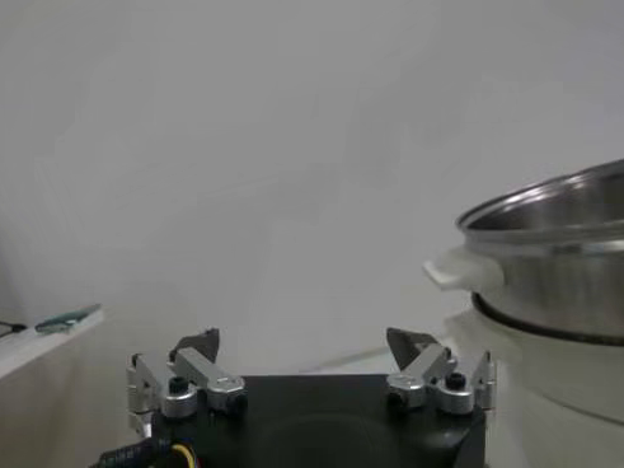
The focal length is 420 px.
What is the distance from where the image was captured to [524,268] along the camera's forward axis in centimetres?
28.4

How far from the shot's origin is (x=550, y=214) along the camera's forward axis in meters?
0.45

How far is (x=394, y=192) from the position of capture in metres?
0.67

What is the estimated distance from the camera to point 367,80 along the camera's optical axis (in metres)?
0.65

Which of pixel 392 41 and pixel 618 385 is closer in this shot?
pixel 618 385

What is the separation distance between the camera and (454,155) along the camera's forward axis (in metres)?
0.66

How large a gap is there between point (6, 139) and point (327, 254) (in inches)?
23.31

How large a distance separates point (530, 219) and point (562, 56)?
1.105ft

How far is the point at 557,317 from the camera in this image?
0.28 metres

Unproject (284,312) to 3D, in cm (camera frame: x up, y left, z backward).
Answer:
(-13.1, 4.8, -70.0)

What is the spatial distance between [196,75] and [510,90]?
1.580 ft

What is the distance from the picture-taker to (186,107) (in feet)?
2.19

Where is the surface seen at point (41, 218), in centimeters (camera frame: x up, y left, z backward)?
(2.8, 48.0, -70.3)

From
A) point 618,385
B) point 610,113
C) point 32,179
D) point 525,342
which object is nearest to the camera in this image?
point 618,385

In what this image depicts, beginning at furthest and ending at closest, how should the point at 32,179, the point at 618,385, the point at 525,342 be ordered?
the point at 32,179, the point at 525,342, the point at 618,385

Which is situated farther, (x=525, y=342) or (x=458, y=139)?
(x=458, y=139)

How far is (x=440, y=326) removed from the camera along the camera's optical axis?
691 millimetres

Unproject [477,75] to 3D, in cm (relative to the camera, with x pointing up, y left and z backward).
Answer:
(23.5, -24.4, -63.9)

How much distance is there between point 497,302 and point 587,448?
0.11 m

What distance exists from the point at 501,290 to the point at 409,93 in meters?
0.42

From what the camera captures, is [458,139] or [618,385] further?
[458,139]

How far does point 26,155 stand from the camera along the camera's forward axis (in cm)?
69.1

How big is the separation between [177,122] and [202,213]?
0.501ft
